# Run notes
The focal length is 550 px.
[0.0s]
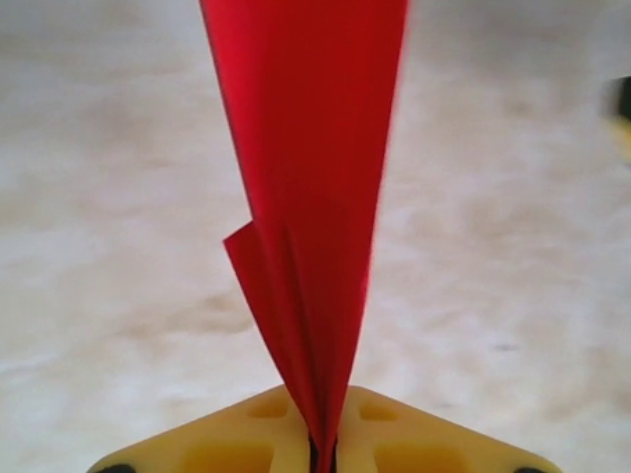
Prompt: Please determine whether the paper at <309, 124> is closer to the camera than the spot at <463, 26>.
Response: Yes

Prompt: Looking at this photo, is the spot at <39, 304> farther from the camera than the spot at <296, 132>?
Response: Yes

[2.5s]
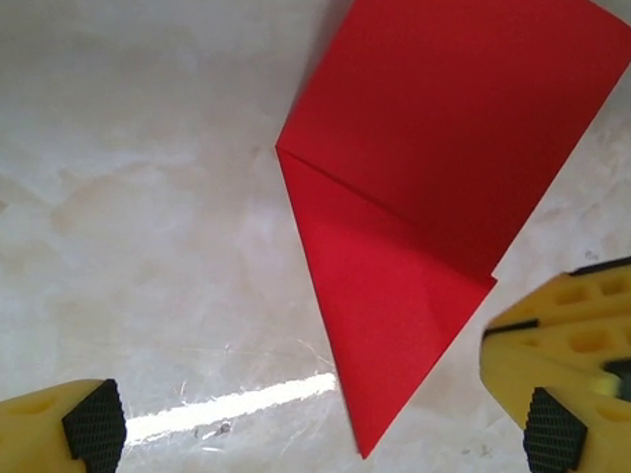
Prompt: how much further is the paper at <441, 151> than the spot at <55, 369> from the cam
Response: That's about 3.6 cm.

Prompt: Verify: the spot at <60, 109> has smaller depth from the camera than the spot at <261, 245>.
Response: Yes

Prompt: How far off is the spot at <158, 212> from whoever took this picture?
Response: That's 17.7 cm.

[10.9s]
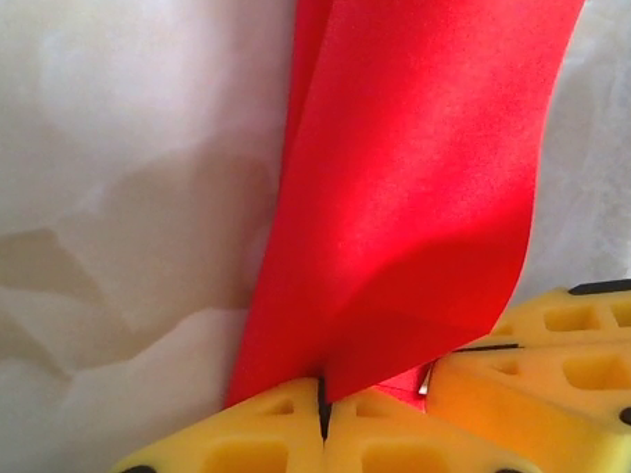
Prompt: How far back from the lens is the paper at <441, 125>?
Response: That's 8.2 cm.

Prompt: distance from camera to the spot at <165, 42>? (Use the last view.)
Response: About 6.7 cm.

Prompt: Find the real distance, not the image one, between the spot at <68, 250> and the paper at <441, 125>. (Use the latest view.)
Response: Roughly 5.5 cm in a straight line.

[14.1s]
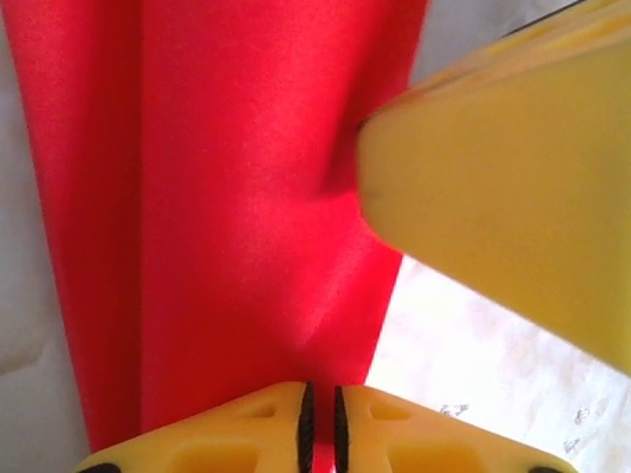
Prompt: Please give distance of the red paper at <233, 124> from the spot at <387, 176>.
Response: Approximately 2.2 cm.

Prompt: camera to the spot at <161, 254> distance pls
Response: Around 7.8 cm.

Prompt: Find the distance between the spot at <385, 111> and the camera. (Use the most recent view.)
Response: Close to 6.6 cm.

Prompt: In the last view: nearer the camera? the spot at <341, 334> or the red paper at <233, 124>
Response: It's the red paper at <233, 124>.

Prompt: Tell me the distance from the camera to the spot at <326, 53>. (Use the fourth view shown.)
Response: Approximately 7.4 cm.

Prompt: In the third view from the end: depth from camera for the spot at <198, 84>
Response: Roughly 17.8 cm.

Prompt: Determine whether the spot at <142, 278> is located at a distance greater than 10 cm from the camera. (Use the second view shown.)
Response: Yes

